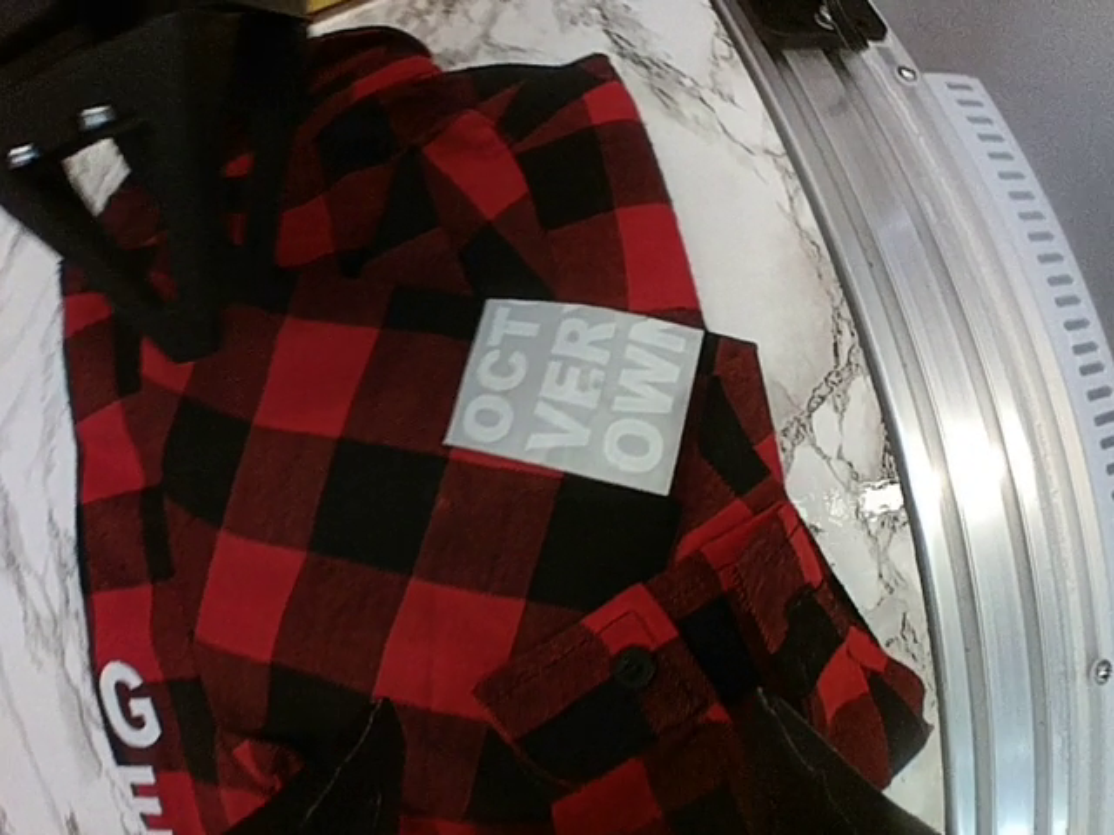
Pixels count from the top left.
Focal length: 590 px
With the small sewn label at column 578, row 390 as reference, answer right or left: where is the cloth at column 300, row 564 in the image? Format: JSON
Answer: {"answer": "left"}
Using the black button at column 636, row 668 as the anchor, which vertical direction in the image is the small sewn label at column 578, row 390? Answer up or down. Format: JSON
Answer: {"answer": "up"}
Imagine someone sliding the black button at column 636, row 668 over to the cloth at column 300, row 564. Right or left, in the image? Format: JSON
Answer: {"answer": "left"}
